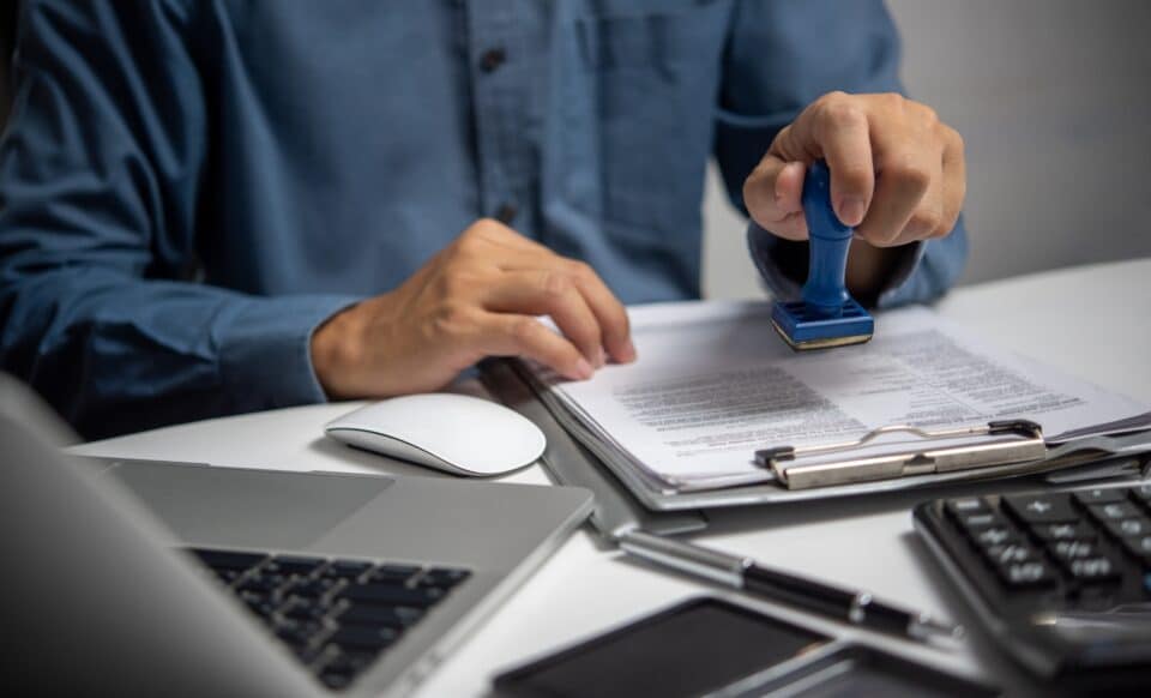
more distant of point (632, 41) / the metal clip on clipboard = point (632, 41)
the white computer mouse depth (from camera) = 679 mm
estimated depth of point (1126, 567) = 537 mm
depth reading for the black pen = 552 mm
